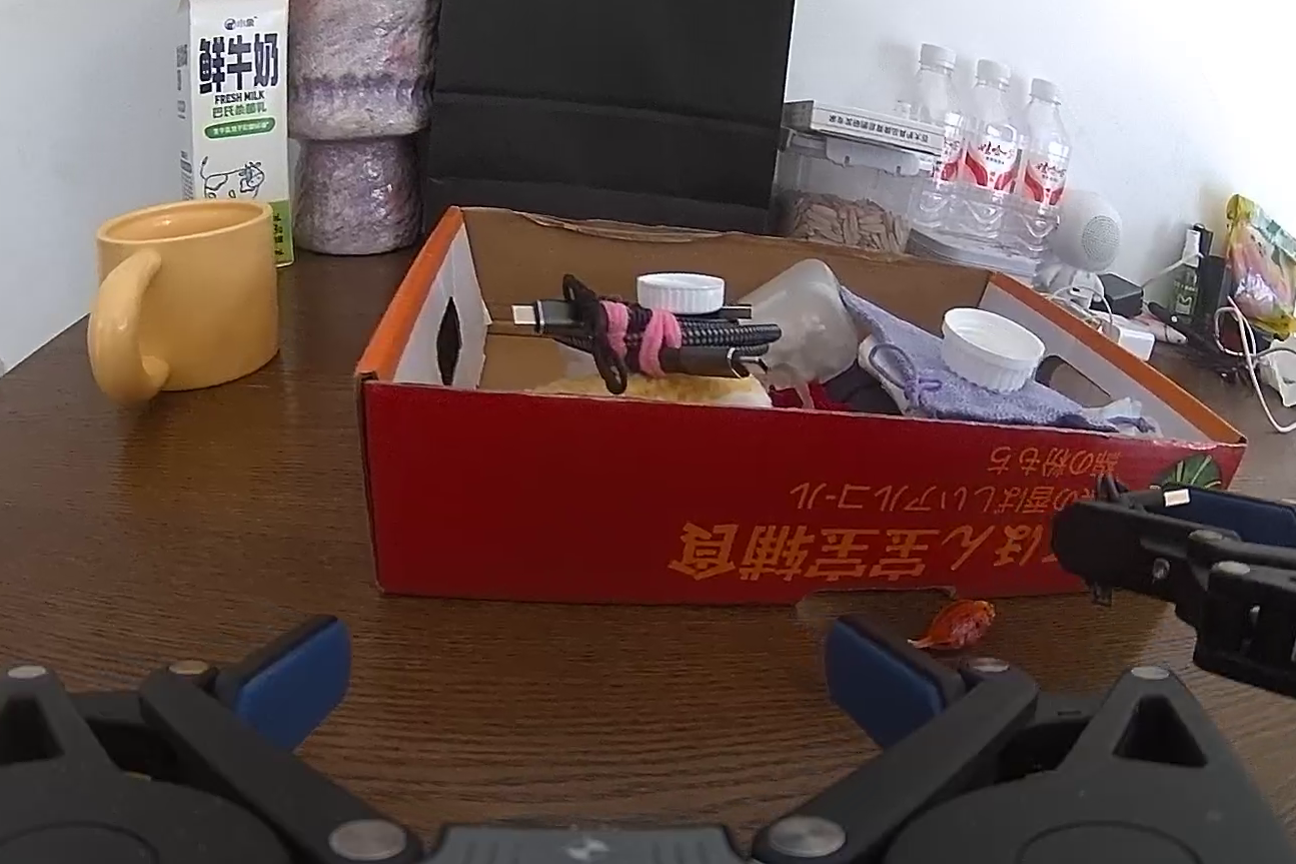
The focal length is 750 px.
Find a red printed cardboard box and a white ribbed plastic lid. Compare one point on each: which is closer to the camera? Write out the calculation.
Red printed cardboard box: at (495, 489), depth ≈ 19.7 cm
White ribbed plastic lid: at (674, 290), depth ≈ 24.4 cm
Depths: 19.7 < 24.4
Closer to the camera: red printed cardboard box
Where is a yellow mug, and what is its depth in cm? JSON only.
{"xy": [184, 308], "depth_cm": 30.4}
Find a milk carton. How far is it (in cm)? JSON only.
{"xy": [234, 1], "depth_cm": 40.2}
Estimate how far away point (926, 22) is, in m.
0.557
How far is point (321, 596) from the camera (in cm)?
21.5
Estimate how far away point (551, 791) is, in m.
0.162
